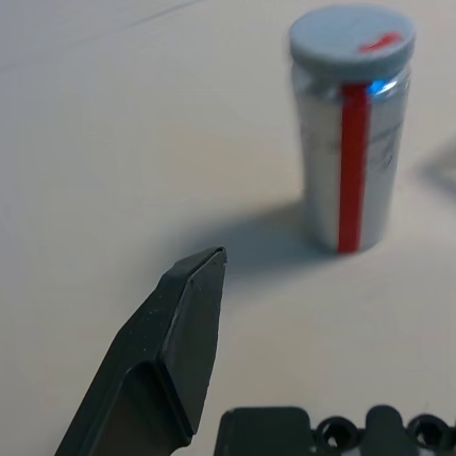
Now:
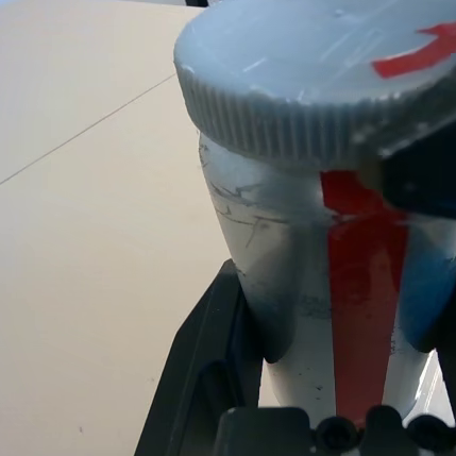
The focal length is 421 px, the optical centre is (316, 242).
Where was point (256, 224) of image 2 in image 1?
moved
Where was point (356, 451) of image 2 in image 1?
on the gripper
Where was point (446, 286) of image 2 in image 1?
on the gripper
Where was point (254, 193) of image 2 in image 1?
moved
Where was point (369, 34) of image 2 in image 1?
moved
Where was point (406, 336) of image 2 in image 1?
on the gripper
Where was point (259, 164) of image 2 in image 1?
moved
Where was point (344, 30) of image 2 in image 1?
moved
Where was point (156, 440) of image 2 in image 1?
on the gripper
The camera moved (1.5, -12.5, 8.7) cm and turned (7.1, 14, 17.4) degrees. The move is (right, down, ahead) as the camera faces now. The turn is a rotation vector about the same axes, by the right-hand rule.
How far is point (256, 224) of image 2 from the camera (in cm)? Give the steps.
Same point in image 1: it moved, so can't triangulate
Depth ≈ 7.0 cm
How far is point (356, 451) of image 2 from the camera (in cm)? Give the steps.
Same point in image 1: it moves with the camera, so can't triangulate
Depth ≈ 5.7 cm
